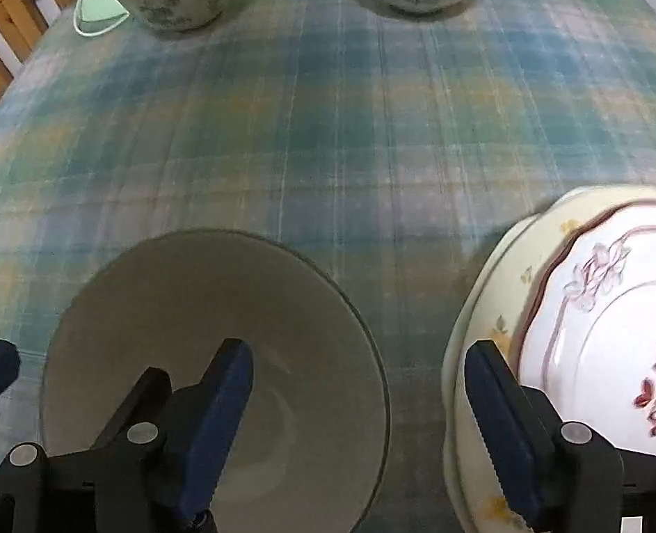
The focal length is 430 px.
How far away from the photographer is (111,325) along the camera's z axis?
151 mm

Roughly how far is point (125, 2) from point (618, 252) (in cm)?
37.2

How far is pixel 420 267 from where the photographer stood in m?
0.217

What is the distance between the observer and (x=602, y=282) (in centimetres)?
15.9

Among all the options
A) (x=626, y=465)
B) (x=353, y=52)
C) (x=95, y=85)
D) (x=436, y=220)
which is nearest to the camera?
(x=626, y=465)

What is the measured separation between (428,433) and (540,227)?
0.106m

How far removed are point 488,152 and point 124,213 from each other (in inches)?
9.13

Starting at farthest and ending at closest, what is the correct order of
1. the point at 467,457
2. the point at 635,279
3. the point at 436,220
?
1. the point at 436,220
2. the point at 635,279
3. the point at 467,457

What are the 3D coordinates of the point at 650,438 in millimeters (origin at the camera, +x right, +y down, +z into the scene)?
(142, 81, 141)

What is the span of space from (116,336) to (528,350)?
0.510ft

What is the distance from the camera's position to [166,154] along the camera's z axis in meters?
0.270

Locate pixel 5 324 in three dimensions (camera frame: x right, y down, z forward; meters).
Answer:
(-0.221, 0.043, 0.231)

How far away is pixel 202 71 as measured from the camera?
303mm

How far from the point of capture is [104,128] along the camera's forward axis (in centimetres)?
29.2

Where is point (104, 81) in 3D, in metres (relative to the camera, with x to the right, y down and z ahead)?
(-0.202, -0.159, 0.319)

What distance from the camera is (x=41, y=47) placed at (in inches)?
14.70

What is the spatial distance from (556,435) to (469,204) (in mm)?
175

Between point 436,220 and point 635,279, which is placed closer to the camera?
point 635,279

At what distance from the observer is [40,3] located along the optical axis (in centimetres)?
51.1

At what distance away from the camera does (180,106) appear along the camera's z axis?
11.37 inches

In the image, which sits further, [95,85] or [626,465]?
[95,85]

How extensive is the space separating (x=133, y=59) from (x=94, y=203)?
157 mm
